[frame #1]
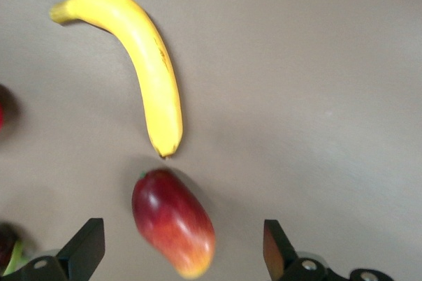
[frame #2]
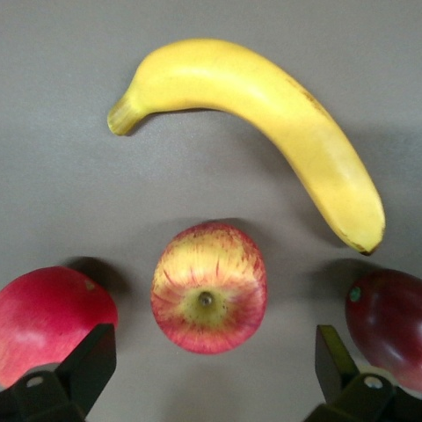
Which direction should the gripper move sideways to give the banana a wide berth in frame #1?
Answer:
Right
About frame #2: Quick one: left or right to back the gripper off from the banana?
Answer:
Left
